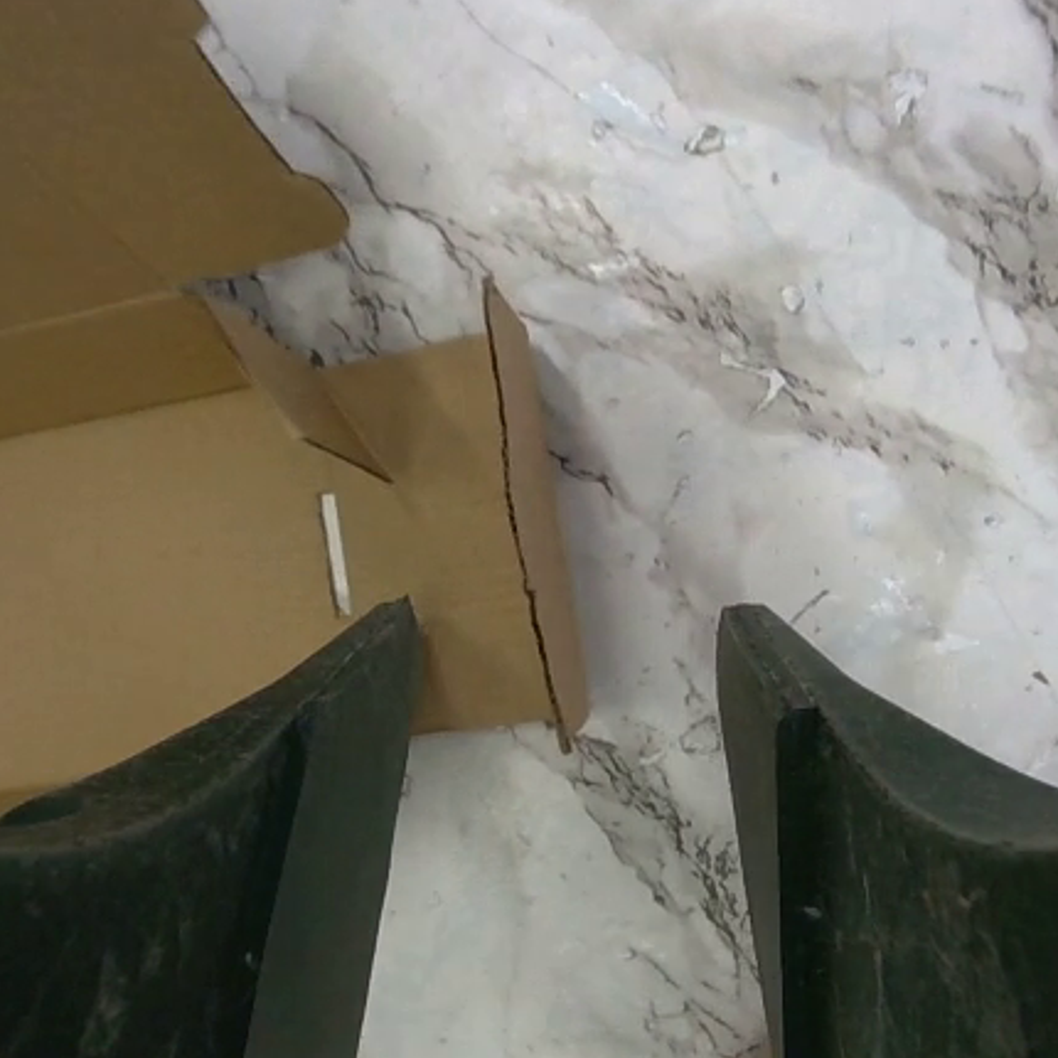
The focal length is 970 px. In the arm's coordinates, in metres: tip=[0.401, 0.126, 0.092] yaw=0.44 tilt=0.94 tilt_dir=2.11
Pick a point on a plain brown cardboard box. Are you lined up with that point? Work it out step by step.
Plain brown cardboard box: pixel (72, 544)
Where the gripper would land, going straight down: (618, 596)
Offset right in the picture: about -0.135 m
Offset up in the picture: about 0.013 m
Picture right, in the arm's axes = (cos(yaw), sin(yaw)) = (cos(0.44), sin(0.44)) = (0.905, 0.426)
Picture up, in the arm's axes = (-sin(yaw), cos(yaw)) = (-0.426, 0.905)
Move = offset right * picture right + offset up * picture up = -0.135 * (0.905, 0.426) + 0.013 * (-0.426, 0.905) = (-0.128, -0.046) m
New position = tip + move = (0.401, 0.126) + (-0.128, -0.046) = (0.273, 0.080) m
Length of the move = sqrt((-0.128)^2 + (-0.046)^2) = 0.136 m
Lined up (within 0.02 m)? 0.136 >= 0.02, so no
